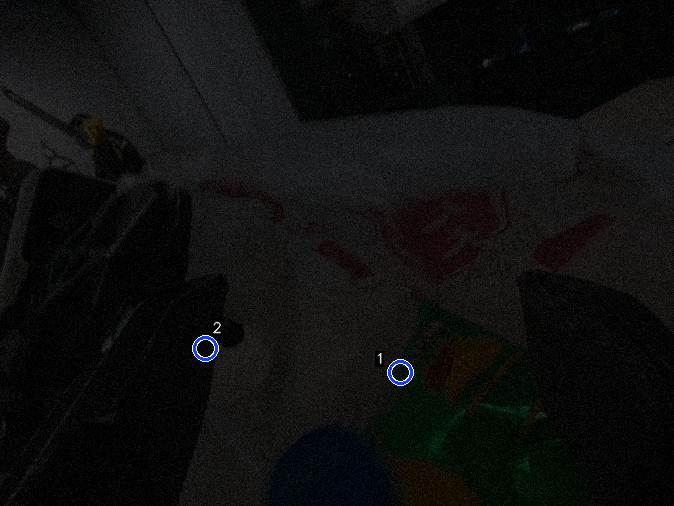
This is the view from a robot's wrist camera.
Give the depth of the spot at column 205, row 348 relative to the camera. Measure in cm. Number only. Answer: 8.6
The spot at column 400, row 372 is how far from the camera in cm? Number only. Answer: 20.2
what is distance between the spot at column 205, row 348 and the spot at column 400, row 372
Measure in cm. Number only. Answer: 13.6
